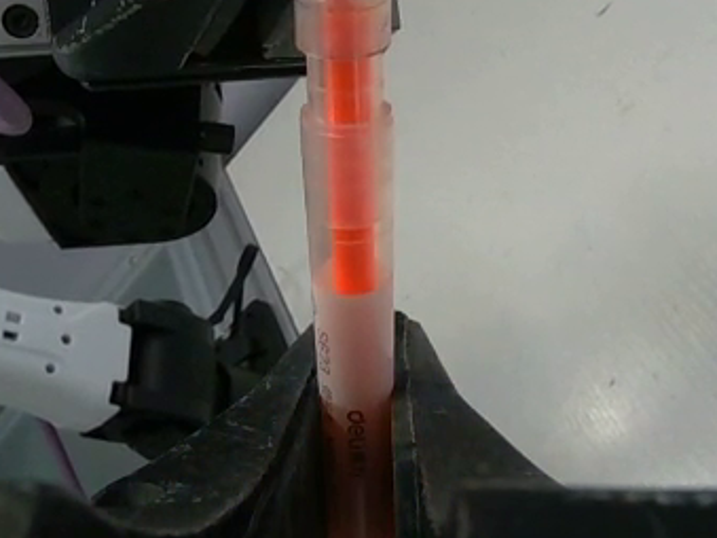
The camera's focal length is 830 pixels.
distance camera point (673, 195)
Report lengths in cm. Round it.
45 centimetres
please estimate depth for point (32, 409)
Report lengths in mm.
470 millimetres
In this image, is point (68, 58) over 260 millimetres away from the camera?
no
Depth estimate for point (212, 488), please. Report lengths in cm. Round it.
8 centimetres
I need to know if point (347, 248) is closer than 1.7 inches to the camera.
no
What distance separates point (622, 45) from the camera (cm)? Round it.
50 centimetres
